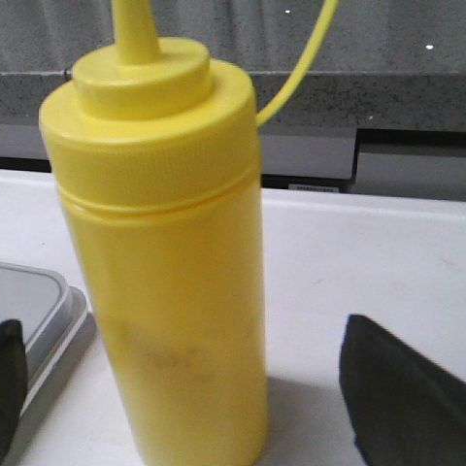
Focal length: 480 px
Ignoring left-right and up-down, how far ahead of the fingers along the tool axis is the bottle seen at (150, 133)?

1.1 centimeters.

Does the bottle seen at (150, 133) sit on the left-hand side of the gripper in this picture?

Yes.

